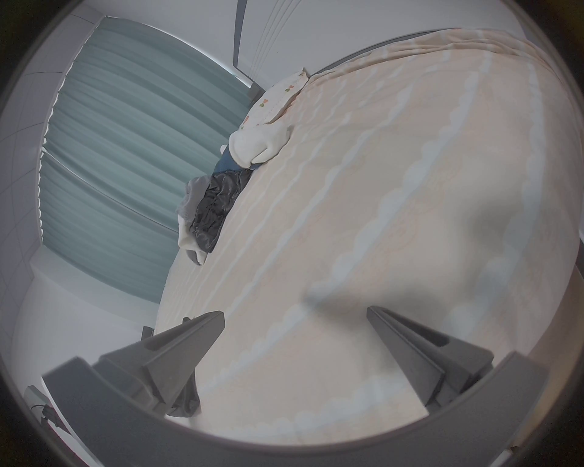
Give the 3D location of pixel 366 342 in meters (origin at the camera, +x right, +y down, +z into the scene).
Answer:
(0.045, 0.066, 0.079)

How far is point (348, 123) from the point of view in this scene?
0.188m

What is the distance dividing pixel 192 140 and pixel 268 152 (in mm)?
1428

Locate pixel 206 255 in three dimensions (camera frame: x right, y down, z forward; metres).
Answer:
(-0.246, 0.061, 0.418)

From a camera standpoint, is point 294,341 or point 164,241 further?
point 164,241

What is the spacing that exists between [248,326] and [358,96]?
1.244 ft

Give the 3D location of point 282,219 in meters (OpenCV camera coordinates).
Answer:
(-0.012, -0.018, 0.203)

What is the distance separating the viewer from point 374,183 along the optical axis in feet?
0.397

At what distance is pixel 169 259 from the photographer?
1779mm

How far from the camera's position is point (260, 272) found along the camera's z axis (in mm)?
190

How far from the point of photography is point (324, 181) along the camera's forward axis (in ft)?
0.563

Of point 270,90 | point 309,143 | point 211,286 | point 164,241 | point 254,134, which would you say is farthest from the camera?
point 164,241

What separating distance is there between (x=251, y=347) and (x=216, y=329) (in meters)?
0.091

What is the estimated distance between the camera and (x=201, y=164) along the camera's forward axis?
4.486ft

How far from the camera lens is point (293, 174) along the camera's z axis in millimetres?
236

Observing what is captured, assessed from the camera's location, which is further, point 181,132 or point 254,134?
point 181,132

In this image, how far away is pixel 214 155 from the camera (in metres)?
1.376

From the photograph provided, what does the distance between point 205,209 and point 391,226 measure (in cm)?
44.3

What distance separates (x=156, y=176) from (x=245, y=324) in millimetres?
1836

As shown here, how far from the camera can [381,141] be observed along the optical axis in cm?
13.2

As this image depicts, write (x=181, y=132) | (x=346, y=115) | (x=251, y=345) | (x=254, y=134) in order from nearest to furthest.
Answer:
(x=251, y=345) → (x=346, y=115) → (x=254, y=134) → (x=181, y=132)

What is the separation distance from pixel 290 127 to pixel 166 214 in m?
1.800

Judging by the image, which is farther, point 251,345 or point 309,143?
point 309,143
